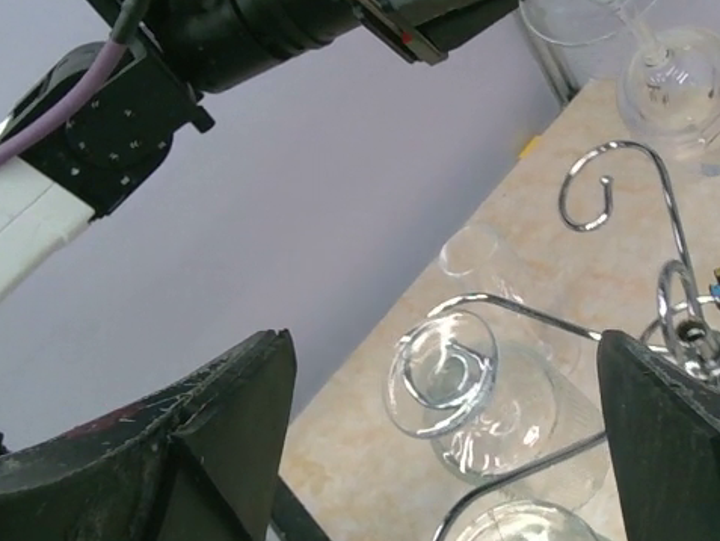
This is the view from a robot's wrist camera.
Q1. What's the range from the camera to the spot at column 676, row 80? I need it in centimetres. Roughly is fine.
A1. 29 cm

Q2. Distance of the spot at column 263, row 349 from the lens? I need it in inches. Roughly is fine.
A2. 5 in

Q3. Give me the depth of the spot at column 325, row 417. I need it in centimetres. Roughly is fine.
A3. 81 cm

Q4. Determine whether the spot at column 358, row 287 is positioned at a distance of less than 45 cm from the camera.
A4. No

